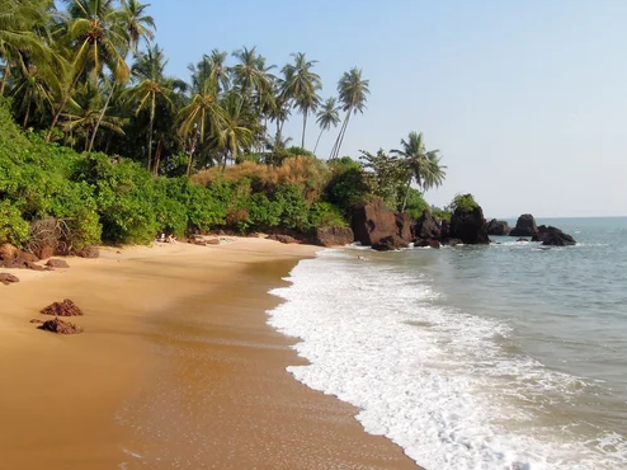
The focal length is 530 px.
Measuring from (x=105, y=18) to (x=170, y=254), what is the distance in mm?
13934

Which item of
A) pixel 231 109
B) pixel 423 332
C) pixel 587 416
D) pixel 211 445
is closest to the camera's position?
pixel 211 445

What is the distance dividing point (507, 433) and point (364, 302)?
7533mm

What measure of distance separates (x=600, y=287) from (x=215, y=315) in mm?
12961

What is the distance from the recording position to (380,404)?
564 cm

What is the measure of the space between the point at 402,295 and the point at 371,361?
701 centimetres

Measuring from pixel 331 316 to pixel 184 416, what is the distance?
5774 mm

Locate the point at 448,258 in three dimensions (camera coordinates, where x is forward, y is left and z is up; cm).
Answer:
(2985, -758, -133)

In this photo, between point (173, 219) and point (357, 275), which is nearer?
point (357, 275)

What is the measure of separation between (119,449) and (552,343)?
721 cm

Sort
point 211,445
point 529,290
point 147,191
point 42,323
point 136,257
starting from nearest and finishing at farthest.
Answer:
point 211,445 → point 42,323 → point 529,290 → point 136,257 → point 147,191

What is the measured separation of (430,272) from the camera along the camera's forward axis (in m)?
21.1

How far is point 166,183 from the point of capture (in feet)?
95.3

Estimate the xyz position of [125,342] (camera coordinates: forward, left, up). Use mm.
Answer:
(7547, 2756, -1568)

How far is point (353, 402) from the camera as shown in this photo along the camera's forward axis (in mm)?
5711

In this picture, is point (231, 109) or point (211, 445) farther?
point (231, 109)

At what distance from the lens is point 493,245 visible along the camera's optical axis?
148ft

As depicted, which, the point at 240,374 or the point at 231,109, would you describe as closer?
the point at 240,374

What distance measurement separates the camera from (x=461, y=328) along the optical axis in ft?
32.3

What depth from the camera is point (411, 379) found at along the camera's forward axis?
6.51m

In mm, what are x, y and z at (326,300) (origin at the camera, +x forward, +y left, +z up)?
(12711, -316, -1585)

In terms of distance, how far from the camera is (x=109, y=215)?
1936 cm

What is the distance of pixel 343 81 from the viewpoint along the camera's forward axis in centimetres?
5664
